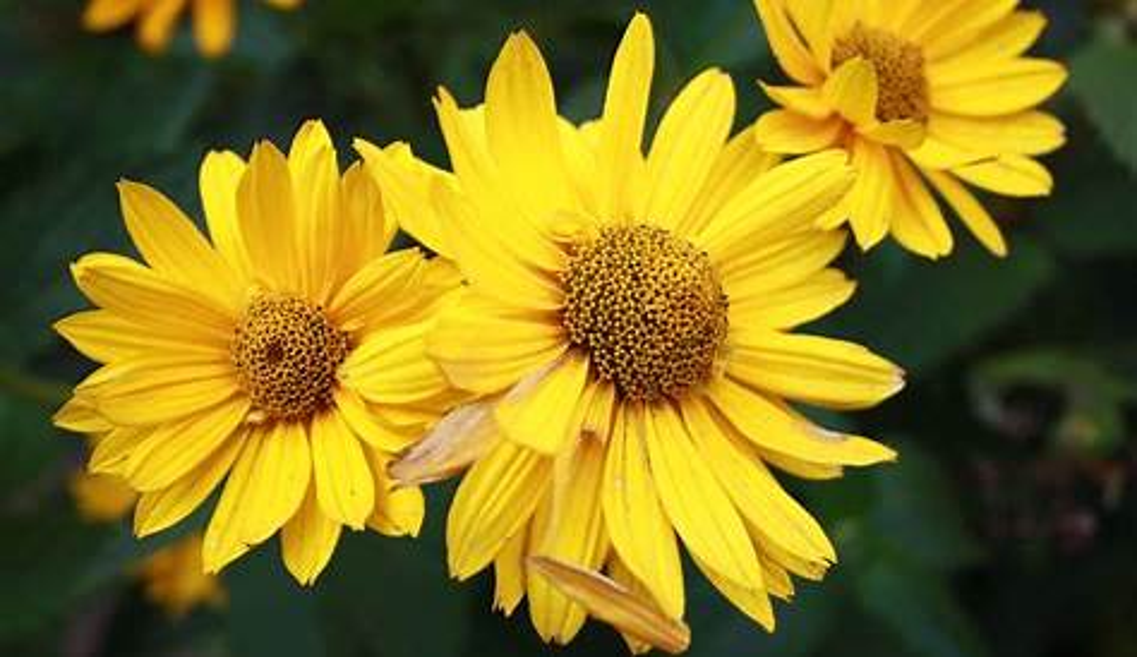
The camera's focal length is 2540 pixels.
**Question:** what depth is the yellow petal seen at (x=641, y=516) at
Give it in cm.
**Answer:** 29.6

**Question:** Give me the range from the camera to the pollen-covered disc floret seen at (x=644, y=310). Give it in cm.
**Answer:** 30.7

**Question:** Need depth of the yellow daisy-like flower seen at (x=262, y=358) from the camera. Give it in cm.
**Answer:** 31.2

